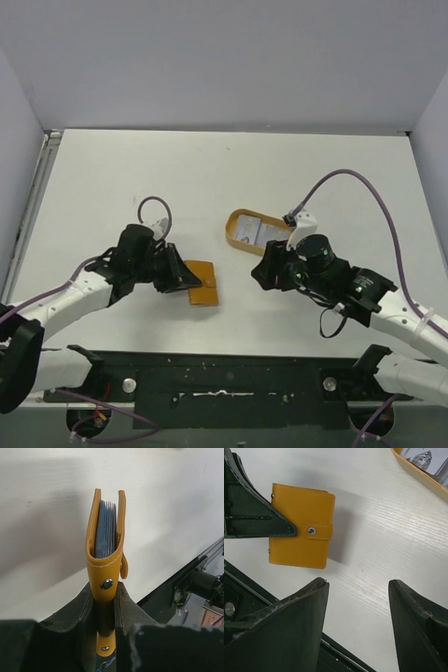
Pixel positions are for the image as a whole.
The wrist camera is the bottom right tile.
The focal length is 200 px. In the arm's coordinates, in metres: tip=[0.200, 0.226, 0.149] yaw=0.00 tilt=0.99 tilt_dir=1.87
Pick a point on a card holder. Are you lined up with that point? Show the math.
Card holder: at (300, 525)
Where the gripper would land if lowered vertically: (401, 576)
Offset right in the picture ≈ -0.115 m
Offset up in the picture ≈ 0.068 m
Picture right, in the arm's axes = (cos(yaw), sin(yaw)) = (cos(0.00), sin(0.00)) = (1.000, 0.000)
Picture up, in the arm's axes = (-sin(yaw), cos(yaw)) = (0.000, 1.000)
Move = offset right * picture right + offset up * picture up = -0.115 * (1.000, 0.000) + 0.068 * (0.000, 1.000) = (-0.115, 0.068) m
Target = tip + move = (0.200, 0.226) + (-0.115, 0.068) = (0.085, 0.294) m
Length of the move = sqrt((-0.115)^2 + 0.068^2) = 0.134 m
Lined up (within 0.02 m)? 0.134 >= 0.02, so no
